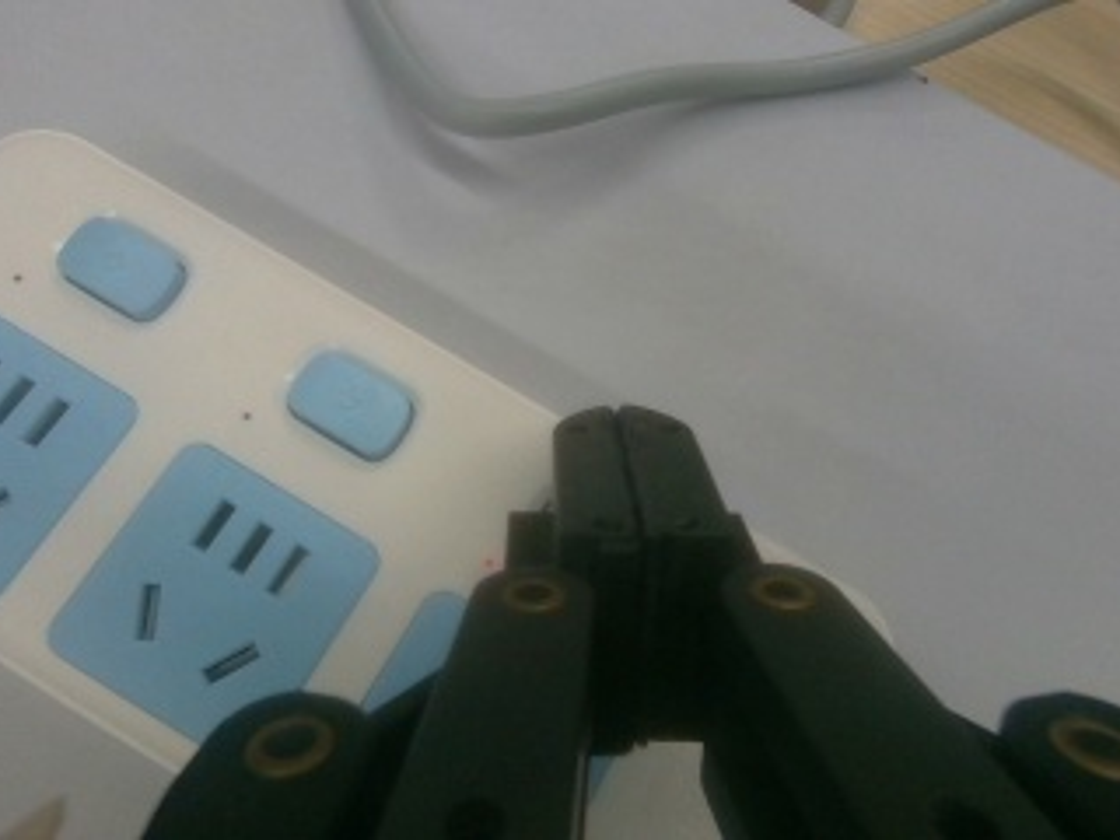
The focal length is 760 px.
If the robot picked up the power strip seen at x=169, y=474, which way would it have to carry it in the image to reach the small blue switch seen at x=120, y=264, down or up? up
Is the small blue switch narrow enough for fingers limited to a 2.4cm opening? yes
